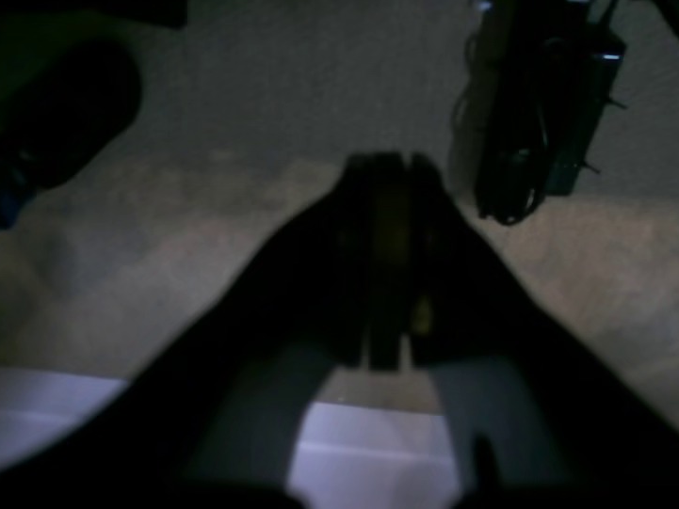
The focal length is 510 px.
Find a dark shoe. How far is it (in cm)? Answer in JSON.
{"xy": [66, 108], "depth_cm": 63.9}
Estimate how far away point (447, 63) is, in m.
0.65
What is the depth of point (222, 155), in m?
0.75
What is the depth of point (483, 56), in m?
0.64
